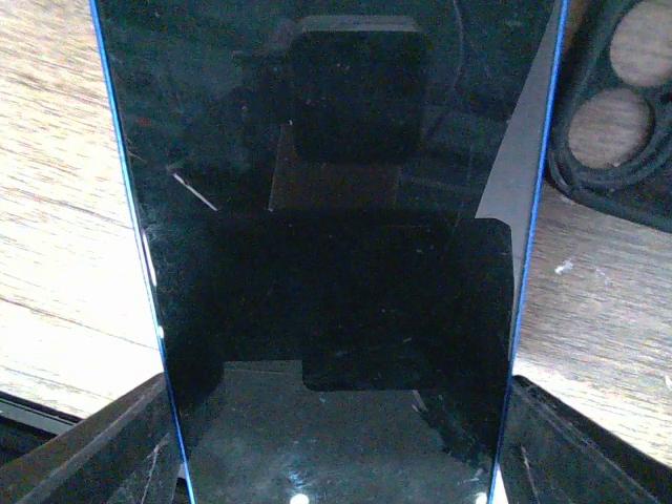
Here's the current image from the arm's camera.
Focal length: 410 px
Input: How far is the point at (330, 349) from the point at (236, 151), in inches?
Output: 1.6 in
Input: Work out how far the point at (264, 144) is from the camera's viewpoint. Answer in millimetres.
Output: 68 mm
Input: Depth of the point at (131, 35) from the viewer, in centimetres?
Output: 6.2 cm
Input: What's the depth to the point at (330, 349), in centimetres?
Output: 8.0 cm
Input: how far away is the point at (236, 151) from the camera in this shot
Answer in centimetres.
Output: 6.8 cm
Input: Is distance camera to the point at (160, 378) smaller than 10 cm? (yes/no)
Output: Yes
